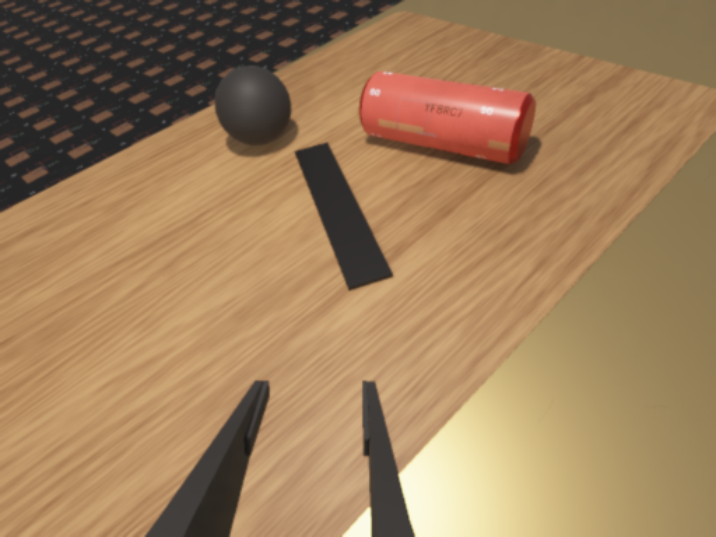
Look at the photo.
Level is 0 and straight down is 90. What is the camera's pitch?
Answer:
47 degrees
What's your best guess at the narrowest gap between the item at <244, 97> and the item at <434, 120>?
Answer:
63 mm
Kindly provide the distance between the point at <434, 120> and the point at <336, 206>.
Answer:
100 mm
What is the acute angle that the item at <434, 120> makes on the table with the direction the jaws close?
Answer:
29 degrees
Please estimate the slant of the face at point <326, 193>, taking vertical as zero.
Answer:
90 degrees
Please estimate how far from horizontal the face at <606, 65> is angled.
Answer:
1 degree
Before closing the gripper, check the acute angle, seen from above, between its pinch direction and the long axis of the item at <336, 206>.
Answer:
73 degrees
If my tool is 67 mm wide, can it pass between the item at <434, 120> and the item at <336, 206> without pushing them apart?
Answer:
no
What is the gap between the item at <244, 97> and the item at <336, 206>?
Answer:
20 mm
